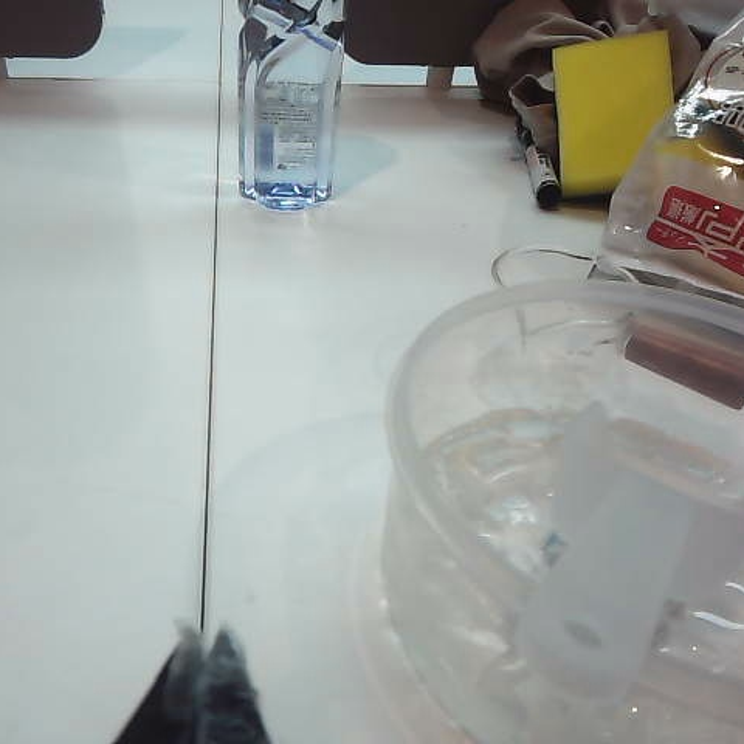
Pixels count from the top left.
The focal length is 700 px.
[INFO] gripper-frame in-plane fingertip move to the bottle seen at (289, 39): right by 0.009 meters; up by 0.033 meters
[INFO] sideways move to the snack bag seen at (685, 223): right by 0.203 meters
[INFO] the bottle seen at (289, 39) ahead of fingertips along the tool axis: 0.364 meters
[INFO] fingers to the snack bag forward along the gripper's axis: 0.273 meters
